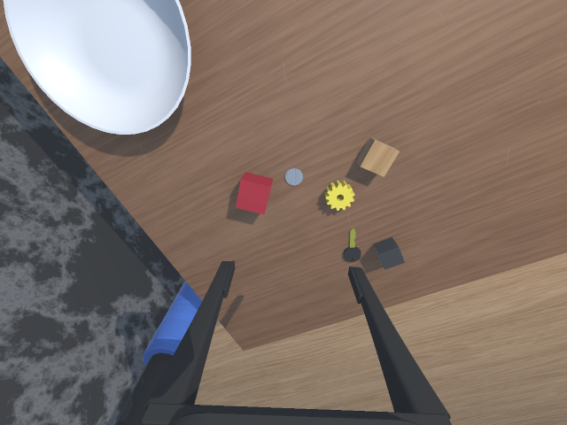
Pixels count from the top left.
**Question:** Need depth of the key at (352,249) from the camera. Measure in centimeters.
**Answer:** 37.2 cm or so.

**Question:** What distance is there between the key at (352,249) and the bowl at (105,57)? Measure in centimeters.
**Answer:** roughly 38.1 cm

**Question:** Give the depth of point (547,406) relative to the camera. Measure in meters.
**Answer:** Roughly 1.702 m.

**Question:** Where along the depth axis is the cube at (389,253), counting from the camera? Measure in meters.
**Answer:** It's 0.344 m away.

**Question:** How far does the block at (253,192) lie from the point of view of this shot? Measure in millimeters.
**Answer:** About 310 mm.

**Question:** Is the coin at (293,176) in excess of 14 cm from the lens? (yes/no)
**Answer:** Yes.

